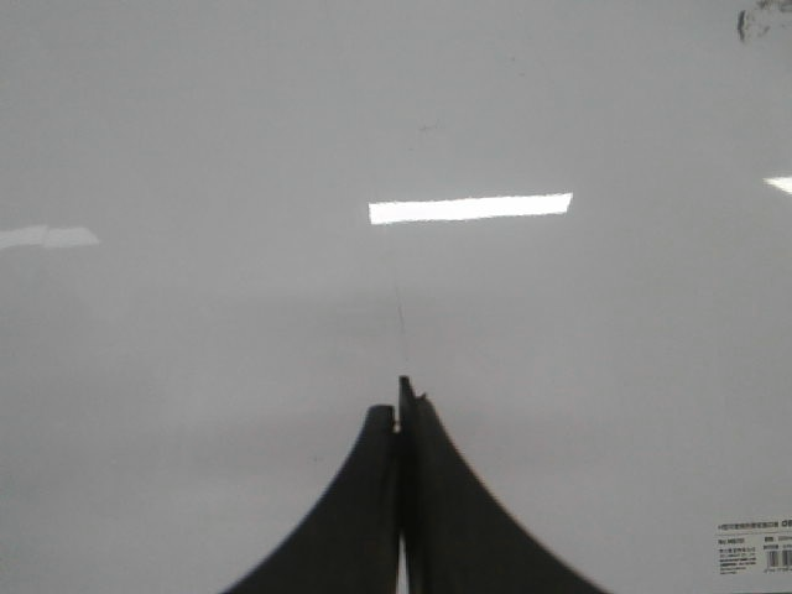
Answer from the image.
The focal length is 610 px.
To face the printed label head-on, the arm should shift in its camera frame down.
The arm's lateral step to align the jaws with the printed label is 16.6 cm to the right.
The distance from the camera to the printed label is 28.8 cm.
